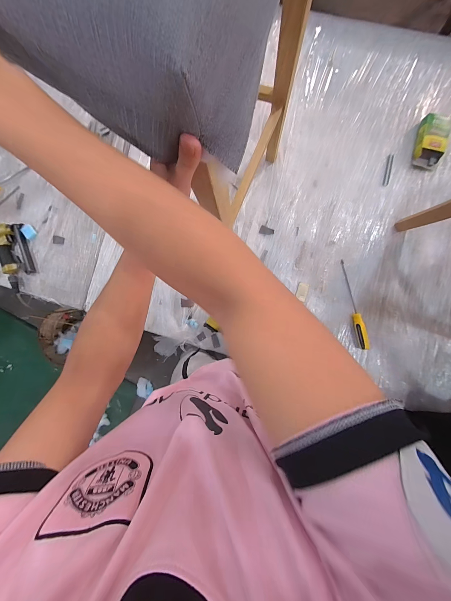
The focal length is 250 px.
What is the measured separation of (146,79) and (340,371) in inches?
9.74

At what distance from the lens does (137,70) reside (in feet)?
0.56

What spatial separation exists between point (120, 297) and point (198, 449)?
0.20 meters

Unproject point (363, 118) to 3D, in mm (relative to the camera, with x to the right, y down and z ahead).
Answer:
(452, -596, 807)

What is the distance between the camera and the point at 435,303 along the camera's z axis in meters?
0.78

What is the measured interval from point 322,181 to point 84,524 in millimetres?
939

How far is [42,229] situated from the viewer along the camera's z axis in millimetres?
872

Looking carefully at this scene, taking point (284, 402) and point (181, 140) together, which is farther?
point (181, 140)

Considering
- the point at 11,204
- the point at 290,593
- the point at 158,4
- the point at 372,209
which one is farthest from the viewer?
the point at 11,204

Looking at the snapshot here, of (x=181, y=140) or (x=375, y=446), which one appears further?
(x=181, y=140)

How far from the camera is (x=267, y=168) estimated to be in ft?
2.71

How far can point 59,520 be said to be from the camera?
179mm

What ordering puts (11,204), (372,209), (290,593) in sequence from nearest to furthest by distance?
(290,593) → (372,209) → (11,204)

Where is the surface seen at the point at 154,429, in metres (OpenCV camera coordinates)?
(-0.081, 0.146, 0.279)

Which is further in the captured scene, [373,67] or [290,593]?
[373,67]

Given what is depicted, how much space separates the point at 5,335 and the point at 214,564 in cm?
201.0

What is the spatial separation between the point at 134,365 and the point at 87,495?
131.2 centimetres

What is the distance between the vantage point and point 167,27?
0.15 m

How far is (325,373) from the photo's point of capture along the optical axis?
6.74 inches

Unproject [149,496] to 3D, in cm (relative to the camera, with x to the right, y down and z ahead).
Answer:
(-5.6, 14.5, 18.3)

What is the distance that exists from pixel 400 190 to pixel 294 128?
1.309ft

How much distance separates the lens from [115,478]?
20.8 cm

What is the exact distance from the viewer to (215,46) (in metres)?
0.17
